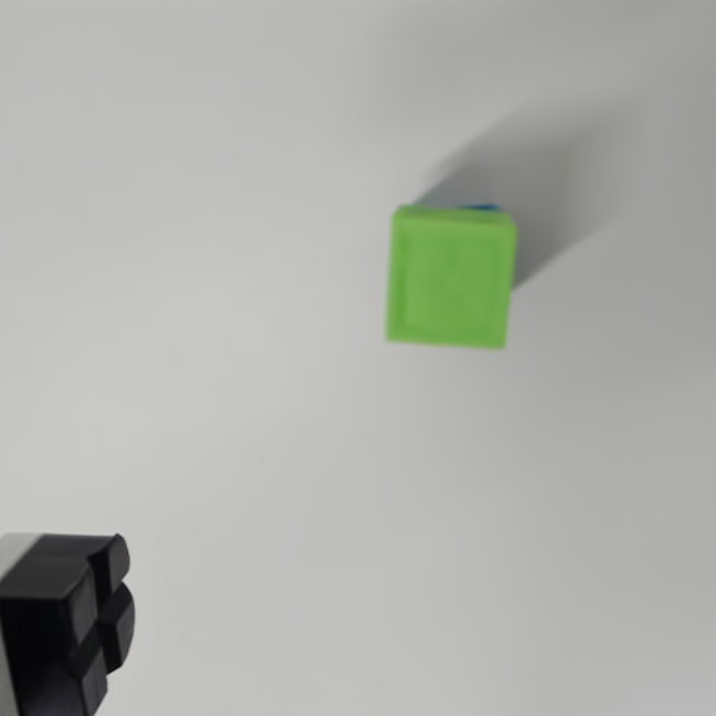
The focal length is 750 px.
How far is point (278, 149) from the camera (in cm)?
40.7
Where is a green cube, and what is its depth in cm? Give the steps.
Location: (452, 254)
Opposite edges: (391, 273), (512, 280)
Apparent span = √((512 − 391)² + (280 − 273)²) = 121 px
Real span ≈ 5.2 cm
Depth = focal length × real span ÷ apparent span = 750 × 5.2 ÷ 121 = 32.2 cm
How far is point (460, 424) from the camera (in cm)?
45.3
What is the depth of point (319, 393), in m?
0.45
